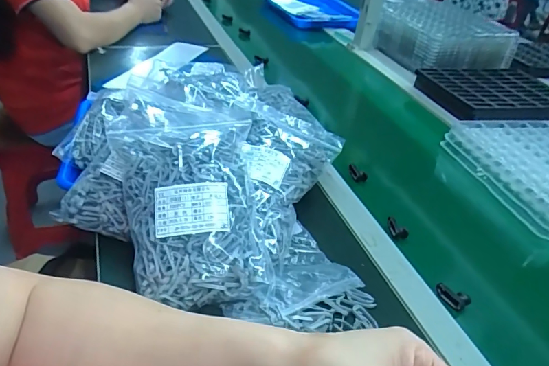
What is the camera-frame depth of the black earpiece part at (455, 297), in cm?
46.9
